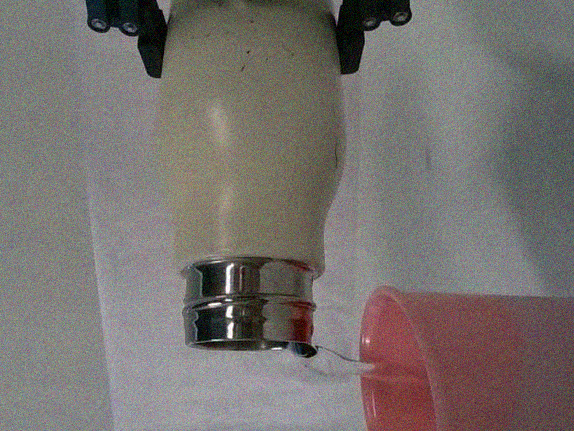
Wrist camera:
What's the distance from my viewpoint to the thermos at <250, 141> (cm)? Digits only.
12.2
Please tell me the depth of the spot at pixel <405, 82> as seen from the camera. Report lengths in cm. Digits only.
33.1
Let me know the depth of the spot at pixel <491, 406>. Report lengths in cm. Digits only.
10.8
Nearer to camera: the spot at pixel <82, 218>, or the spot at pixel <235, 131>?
spot at pixel <235, 131>
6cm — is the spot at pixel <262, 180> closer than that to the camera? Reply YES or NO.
NO
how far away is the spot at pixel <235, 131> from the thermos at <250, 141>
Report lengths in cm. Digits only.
0.5
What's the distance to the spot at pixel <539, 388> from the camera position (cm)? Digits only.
11.3
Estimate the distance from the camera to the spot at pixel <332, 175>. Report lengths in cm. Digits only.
13.5
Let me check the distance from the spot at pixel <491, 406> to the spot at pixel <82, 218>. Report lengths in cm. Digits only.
71.5
